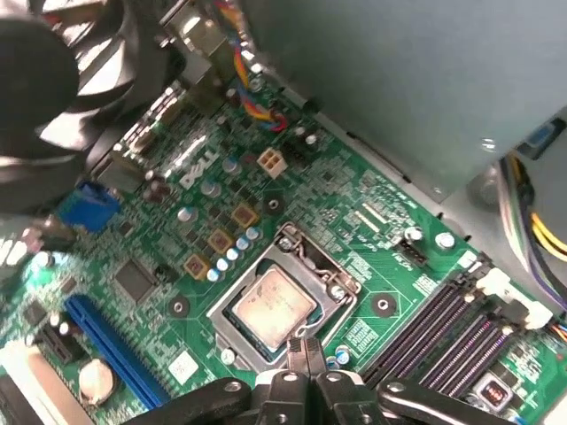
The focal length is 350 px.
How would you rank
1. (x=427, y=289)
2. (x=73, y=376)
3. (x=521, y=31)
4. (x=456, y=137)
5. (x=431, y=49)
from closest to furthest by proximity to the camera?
(x=521, y=31)
(x=431, y=49)
(x=456, y=137)
(x=427, y=289)
(x=73, y=376)

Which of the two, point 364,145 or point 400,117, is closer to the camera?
point 400,117

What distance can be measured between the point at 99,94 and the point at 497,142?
0.14m

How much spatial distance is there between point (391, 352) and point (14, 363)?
19.5 centimetres

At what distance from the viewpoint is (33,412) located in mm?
182

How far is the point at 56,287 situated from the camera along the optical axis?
202 mm

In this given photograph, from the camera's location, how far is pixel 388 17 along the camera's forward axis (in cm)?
9.5

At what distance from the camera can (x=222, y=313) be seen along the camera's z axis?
0.18m

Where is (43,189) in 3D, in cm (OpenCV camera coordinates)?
(-9.7, -1.1, 14.1)

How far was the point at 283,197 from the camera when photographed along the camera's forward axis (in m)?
0.19

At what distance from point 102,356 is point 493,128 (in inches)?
8.21

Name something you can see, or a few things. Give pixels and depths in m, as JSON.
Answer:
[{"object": "cpu", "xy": [274, 305], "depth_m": 0.173}]

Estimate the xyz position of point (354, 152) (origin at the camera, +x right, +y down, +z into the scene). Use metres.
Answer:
(0.038, -0.034, 0.184)

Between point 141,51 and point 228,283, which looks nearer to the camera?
point 141,51

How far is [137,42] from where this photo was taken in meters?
0.13

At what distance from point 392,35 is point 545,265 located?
12.4 cm

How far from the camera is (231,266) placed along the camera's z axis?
18.4cm

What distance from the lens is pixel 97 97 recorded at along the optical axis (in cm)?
13.8
